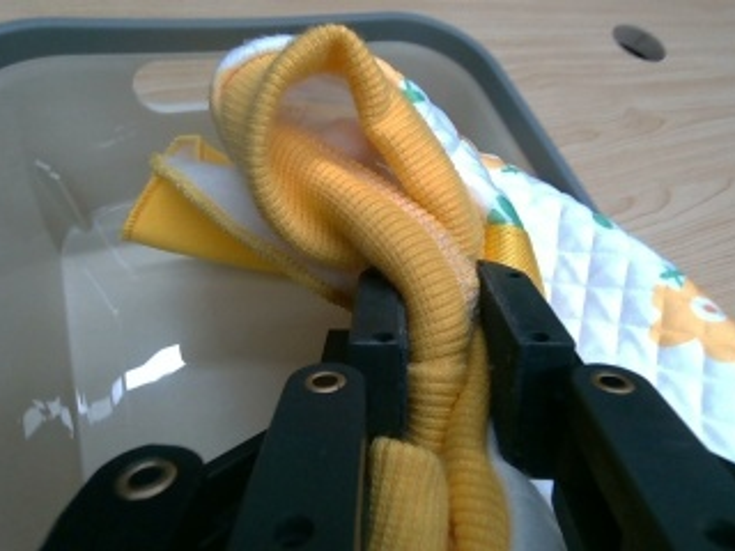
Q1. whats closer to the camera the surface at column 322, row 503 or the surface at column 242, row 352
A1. the surface at column 322, row 503

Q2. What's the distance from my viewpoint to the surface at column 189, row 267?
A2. about 22.7 cm

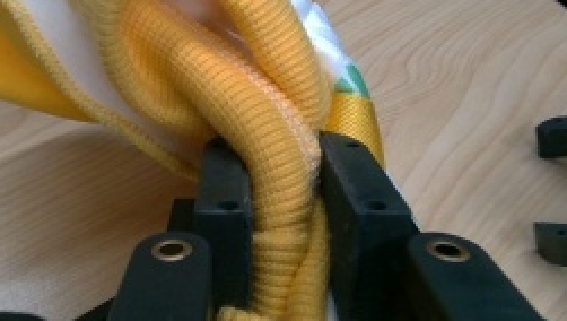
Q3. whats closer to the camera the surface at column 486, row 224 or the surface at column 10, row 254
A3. the surface at column 10, row 254

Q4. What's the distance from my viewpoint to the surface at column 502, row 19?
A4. about 35.5 cm

